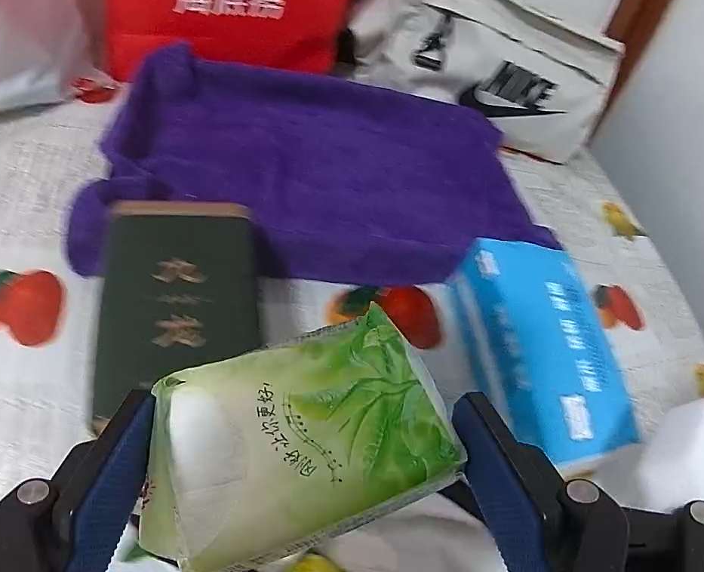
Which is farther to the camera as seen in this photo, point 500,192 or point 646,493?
point 500,192

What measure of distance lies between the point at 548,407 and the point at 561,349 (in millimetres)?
41

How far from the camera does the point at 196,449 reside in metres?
0.094

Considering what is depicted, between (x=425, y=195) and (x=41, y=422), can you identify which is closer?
(x=41, y=422)

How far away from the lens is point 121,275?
19.5 cm

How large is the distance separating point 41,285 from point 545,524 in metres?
0.284

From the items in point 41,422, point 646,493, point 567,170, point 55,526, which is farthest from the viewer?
point 567,170

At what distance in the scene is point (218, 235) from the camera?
0.224m

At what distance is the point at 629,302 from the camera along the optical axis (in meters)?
0.414

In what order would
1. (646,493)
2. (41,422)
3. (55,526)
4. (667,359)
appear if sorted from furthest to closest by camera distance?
(667,359)
(41,422)
(646,493)
(55,526)

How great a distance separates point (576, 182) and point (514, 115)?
0.438 ft

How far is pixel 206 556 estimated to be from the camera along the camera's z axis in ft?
0.281

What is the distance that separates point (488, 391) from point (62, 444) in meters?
0.250

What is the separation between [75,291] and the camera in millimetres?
245

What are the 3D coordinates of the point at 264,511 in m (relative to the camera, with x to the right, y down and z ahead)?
(-0.018, 0.049, 0.092)

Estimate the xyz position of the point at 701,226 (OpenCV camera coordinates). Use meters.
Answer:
(0.531, -0.084, 0.549)

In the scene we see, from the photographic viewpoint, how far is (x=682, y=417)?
0.174 meters

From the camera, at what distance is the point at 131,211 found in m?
0.217

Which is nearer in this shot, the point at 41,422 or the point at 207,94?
the point at 41,422

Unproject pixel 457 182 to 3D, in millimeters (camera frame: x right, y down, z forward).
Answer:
(101, -97, 425)

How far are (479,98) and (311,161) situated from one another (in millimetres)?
207

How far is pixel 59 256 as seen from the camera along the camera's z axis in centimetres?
25.4

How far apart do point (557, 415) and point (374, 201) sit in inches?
8.59
